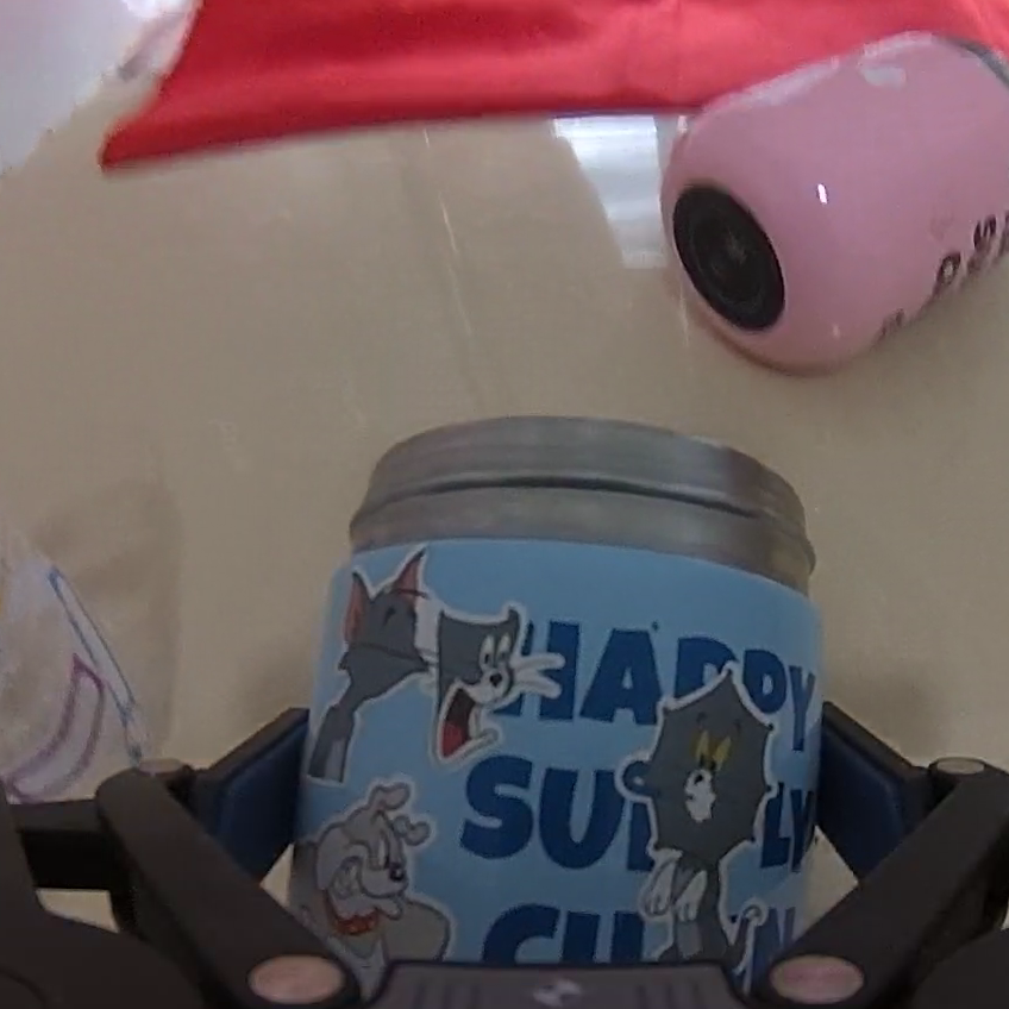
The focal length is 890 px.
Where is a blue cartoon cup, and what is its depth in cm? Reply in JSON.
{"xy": [571, 725], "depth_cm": 9.8}
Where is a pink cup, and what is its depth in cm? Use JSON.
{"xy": [857, 213], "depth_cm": 21.2}
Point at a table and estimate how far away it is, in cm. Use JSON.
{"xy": [440, 320], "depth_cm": 30.4}
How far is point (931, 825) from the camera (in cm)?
8.0
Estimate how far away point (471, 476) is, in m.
0.11
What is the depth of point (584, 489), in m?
0.11
